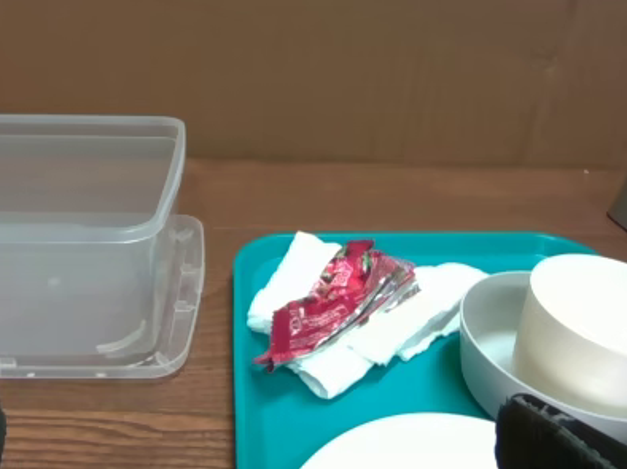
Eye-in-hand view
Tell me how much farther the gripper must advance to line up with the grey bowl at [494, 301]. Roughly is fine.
roughly 21 centimeters
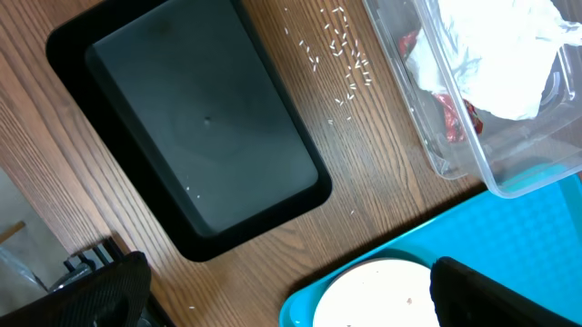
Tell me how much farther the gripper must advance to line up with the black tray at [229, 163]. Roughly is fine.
roughly 24 centimeters
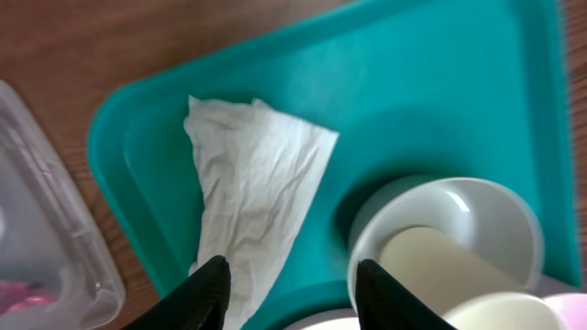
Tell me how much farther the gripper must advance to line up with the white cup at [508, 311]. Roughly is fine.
roughly 3 centimeters
